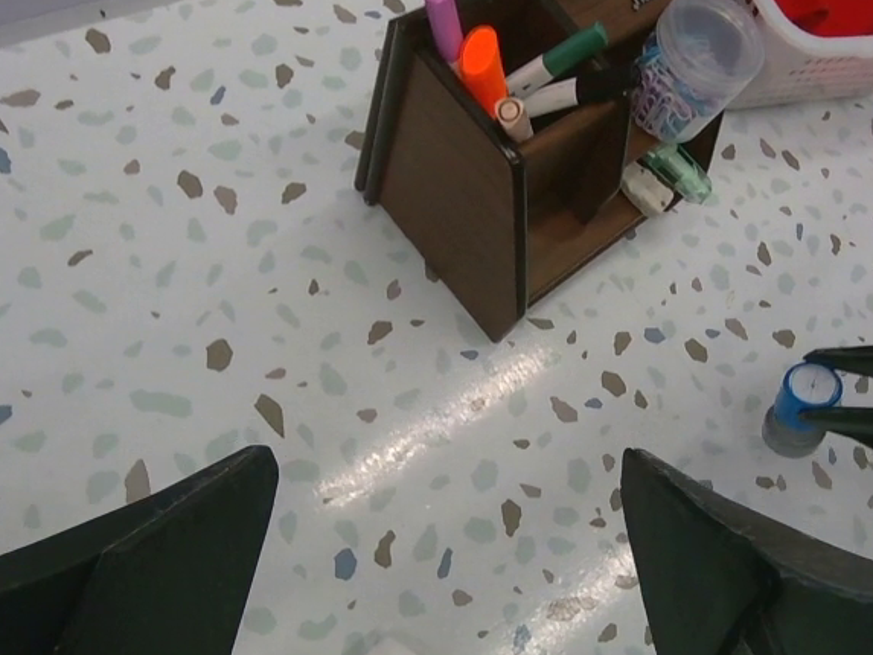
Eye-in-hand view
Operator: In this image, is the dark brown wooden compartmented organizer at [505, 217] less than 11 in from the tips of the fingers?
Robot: yes
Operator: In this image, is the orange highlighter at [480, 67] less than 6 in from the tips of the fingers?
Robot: no
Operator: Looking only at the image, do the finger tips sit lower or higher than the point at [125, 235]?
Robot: lower
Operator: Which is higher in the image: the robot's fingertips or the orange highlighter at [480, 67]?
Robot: the orange highlighter at [480, 67]
